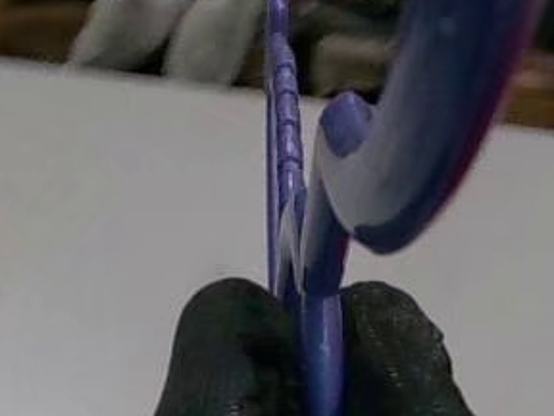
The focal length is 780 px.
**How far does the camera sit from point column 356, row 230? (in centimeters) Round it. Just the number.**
6

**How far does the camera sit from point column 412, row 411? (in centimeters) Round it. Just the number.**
7

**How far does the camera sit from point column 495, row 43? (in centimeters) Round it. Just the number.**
6

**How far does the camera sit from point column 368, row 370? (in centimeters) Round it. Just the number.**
7

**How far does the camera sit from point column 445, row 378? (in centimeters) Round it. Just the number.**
7

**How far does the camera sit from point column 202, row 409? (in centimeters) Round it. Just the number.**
7

